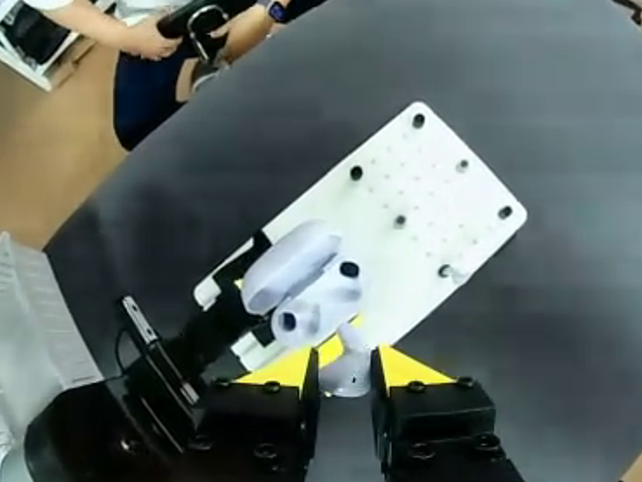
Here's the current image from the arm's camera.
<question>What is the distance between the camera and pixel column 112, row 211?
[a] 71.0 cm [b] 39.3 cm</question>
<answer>[b]</answer>
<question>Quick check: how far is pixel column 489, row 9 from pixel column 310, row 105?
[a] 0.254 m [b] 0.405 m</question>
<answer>[a]</answer>
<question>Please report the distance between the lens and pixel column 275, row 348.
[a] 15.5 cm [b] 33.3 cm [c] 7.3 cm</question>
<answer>[b]</answer>
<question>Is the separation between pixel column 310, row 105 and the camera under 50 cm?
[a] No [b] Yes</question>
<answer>[b]</answer>
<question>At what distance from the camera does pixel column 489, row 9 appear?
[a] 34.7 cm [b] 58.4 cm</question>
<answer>[a]</answer>
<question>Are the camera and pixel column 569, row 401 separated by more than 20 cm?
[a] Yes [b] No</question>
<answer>[a]</answer>
